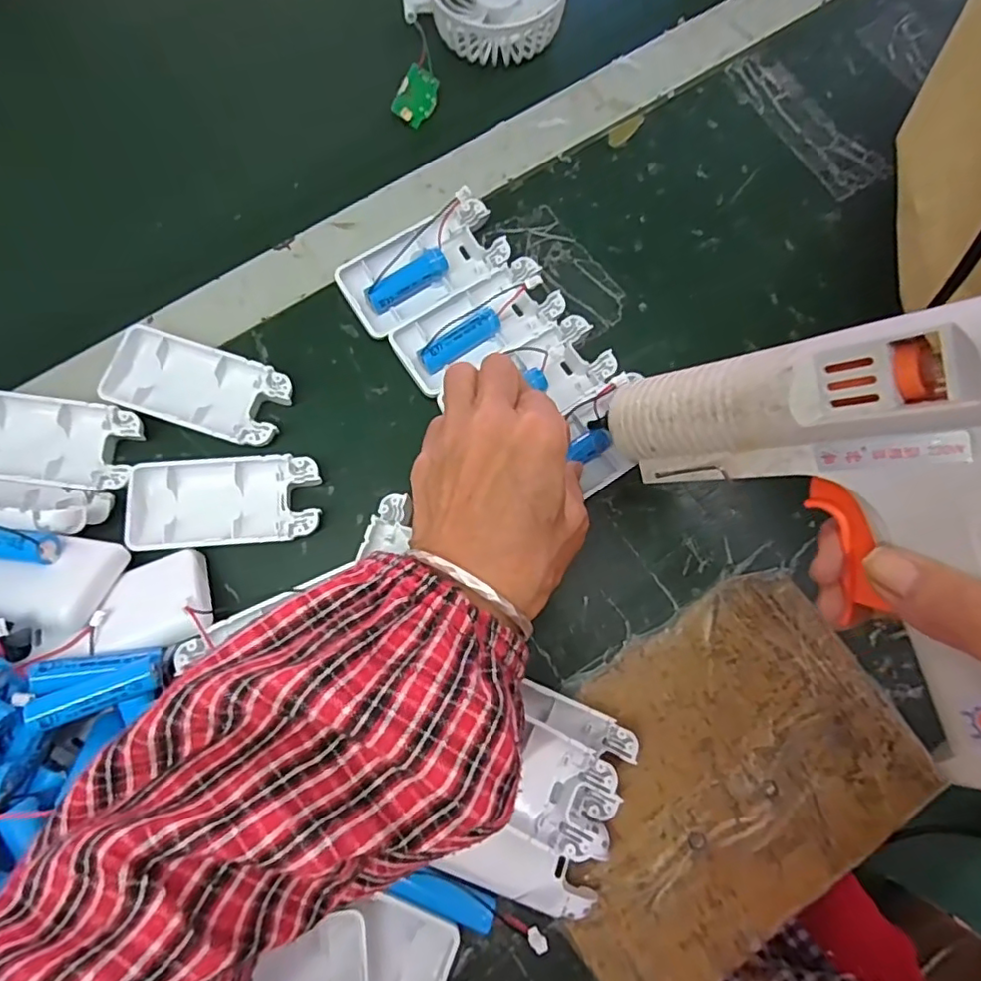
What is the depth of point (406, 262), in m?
0.324
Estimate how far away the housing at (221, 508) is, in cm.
30.3
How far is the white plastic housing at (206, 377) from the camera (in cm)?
31.6
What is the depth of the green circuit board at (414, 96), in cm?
37.7
